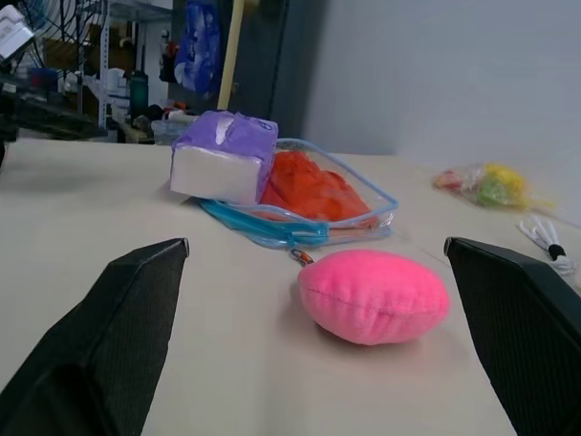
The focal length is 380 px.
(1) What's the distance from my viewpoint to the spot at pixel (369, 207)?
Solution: approx. 46.4 centimetres
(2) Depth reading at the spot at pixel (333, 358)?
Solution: approx. 22.9 centimetres
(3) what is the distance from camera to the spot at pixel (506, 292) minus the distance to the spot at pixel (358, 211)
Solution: approx. -35.5 centimetres
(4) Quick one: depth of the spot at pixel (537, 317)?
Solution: approx. 6.6 centimetres
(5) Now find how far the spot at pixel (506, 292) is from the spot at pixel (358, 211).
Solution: approx. 35.7 centimetres
